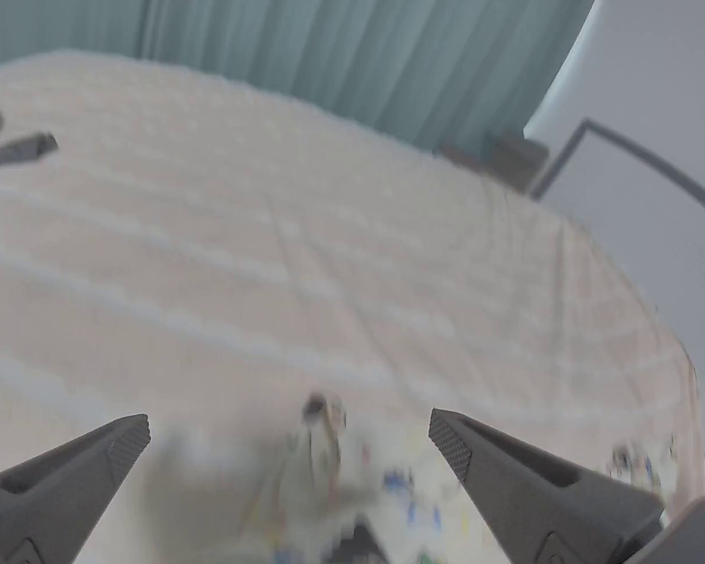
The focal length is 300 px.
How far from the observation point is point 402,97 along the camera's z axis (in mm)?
1164

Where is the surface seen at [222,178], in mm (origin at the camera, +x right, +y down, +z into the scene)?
(-154, -127, 325)

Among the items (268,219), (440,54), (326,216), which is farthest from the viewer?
(440,54)

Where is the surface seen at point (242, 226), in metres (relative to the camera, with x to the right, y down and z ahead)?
(-0.108, -0.056, 0.276)

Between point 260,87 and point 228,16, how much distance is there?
1.024 feet

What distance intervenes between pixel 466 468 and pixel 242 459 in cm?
11.5

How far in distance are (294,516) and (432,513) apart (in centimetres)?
8.3

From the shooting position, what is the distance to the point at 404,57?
3.420 ft

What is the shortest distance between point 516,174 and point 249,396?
1482 millimetres

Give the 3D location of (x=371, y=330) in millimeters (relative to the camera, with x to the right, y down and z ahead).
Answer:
(17, 41, 253)

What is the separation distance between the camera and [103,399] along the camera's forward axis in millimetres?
118

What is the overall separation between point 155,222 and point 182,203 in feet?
0.146

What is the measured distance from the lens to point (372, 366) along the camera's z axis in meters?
0.223

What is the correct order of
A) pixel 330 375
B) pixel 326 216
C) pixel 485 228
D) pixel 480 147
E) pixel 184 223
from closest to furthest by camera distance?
1. pixel 330 375
2. pixel 184 223
3. pixel 326 216
4. pixel 485 228
5. pixel 480 147

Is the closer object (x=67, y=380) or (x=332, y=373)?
(x=67, y=380)

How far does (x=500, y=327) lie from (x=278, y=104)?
29.49 inches

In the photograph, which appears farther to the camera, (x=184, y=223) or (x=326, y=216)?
(x=326, y=216)

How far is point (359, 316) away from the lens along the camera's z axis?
0.841 ft

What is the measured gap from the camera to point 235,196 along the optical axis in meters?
0.309

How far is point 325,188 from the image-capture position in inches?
16.80

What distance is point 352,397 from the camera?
0.196m

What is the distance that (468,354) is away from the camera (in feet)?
0.948

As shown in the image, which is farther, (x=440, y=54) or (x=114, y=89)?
(x=440, y=54)
